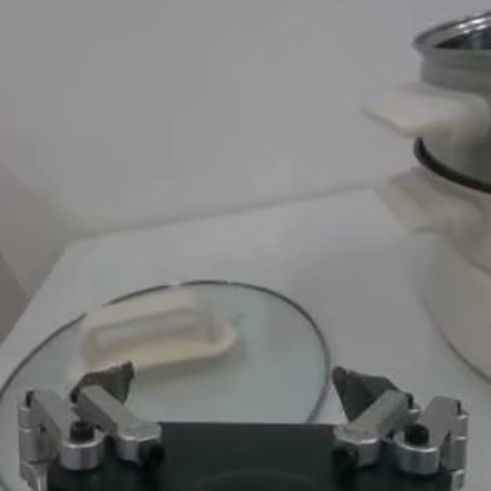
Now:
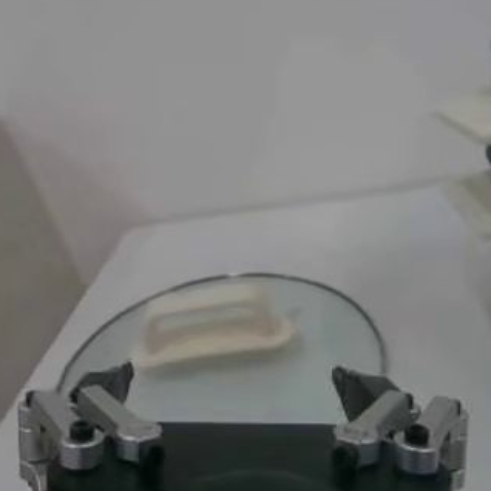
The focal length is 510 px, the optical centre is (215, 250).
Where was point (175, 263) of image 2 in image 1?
[117, 274]
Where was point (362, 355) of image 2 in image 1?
[306, 358]
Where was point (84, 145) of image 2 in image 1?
[19, 157]
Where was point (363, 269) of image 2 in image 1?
[306, 271]
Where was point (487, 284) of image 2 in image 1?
[425, 281]
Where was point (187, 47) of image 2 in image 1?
[122, 54]
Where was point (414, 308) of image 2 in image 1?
[356, 307]
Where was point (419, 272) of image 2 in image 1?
[360, 272]
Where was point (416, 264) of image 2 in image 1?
[357, 264]
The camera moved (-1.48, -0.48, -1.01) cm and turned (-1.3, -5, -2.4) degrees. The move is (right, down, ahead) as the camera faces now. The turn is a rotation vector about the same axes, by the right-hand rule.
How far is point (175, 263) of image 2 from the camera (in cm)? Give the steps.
In image 1: (117, 274)
Lens distortion: small
With the camera's turn undone = (117, 274) rotated by (1.3, 5, 2.4) degrees = (162, 259)
Disparity in x = 162 - 175 = -13 px
Pixels from centre = 162 - 215 = -53 px
Depth = (focal length * move right - pixels from centre * move ahead) / disparity = (510 * (-1.48) - (-53) * (-1.01)) / (-13) = (-754.8 - 53.53) / (-13) = -808.33 / (-13) = 62.2 cm
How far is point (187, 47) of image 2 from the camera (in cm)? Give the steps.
In image 1: (122, 54)
Lens distortion: small
With the camera's turn undone = (122, 54) rotated by (1.3, 5, 2.4) degrees = (175, 40)
Disparity in x = 175 - 187 = -12 px
Pixels from centre = 175 - 215 = -40 px
Depth = (focal length * move right - pixels from centre * move ahead) / disparity = (510 * (-1.48) - (-40) * (-1.01)) / (-12) = (-754.8 - 40.4) / (-12) = -795.2 / (-12) = 66.3 cm
